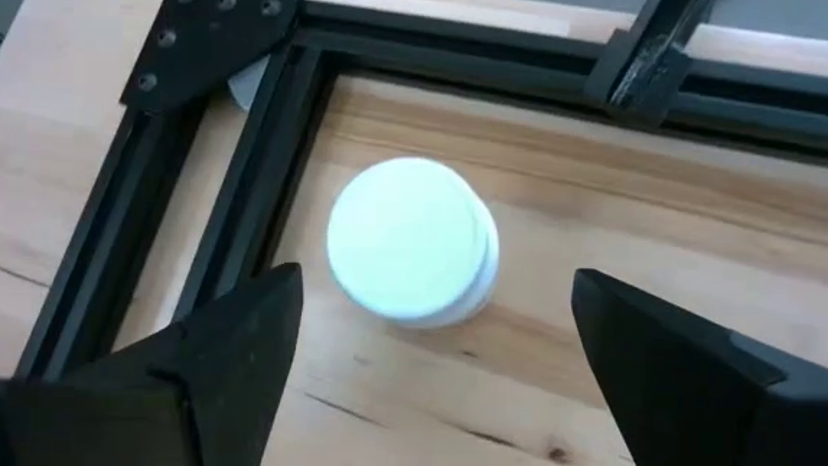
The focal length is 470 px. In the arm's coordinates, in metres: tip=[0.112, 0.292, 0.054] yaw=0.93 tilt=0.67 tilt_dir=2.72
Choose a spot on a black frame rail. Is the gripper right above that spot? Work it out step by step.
Black frame rail: pixel (782, 113)
Spot straight below the gripper: (445, 291)
Offset right in the image ≈ 0.103 m
Offset up in the image ≈ 0.057 m
Image right, in the arm's axes = (cos(yaw), sin(yaw)) = (cos(0.93), sin(0.93)) = (0.598, 0.802)
Image up, in the arm's axes = (-sin(yaw), cos(yaw)) = (-0.802, 0.598)
Move = offset right * image right + offset up * image up = 0.103 * (0.598, 0.802) + 0.057 * (-0.802, 0.598) = (0.016, 0.117) m
Target = tip + move = (0.112, 0.292) + (0.016, 0.117) = (0.128, 0.409) m
Length of the move = sqrt(0.016^2 + 0.117^2) = 0.118 m
Lined up (within 0.02 m)? 0.118 >= 0.02, so no
